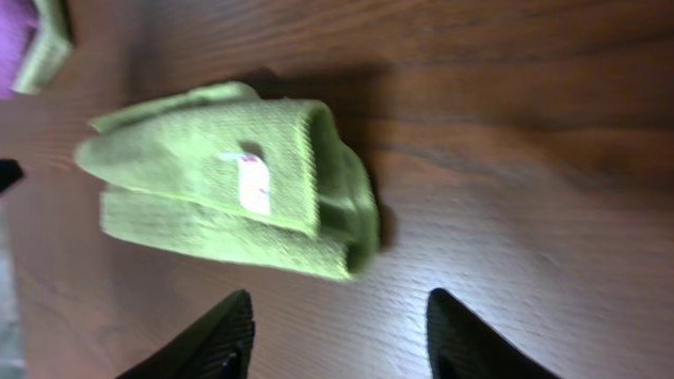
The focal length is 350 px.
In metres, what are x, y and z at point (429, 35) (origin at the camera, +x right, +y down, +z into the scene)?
(0.041, -0.068, 0.152)

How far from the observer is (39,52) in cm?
40.1

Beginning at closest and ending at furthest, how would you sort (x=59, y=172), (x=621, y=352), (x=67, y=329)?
1. (x=621, y=352)
2. (x=59, y=172)
3. (x=67, y=329)

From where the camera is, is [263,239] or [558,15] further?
[263,239]

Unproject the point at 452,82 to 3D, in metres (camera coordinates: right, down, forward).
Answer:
(0.050, -0.046, 0.148)

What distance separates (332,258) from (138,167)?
7.36 inches

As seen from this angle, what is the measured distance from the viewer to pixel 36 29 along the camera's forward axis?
0.393 m

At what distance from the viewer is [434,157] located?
0.156 m

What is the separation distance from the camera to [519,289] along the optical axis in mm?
141

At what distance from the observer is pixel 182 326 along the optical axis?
1.024 feet

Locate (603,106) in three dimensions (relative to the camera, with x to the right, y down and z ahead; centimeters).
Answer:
(9.2, -2.9, 11.9)

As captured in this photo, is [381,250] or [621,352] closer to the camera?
[621,352]

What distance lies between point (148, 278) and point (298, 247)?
0.249 meters

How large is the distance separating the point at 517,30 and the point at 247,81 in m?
0.158

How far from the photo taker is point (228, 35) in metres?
0.232

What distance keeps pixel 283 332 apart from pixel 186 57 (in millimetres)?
216

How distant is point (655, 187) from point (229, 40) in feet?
0.771

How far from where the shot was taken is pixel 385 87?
167 millimetres

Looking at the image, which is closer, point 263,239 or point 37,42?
point 263,239

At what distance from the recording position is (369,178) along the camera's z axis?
178mm

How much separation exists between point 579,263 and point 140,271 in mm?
375

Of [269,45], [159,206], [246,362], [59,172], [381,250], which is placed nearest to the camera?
[246,362]

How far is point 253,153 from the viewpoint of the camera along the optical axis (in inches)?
6.78
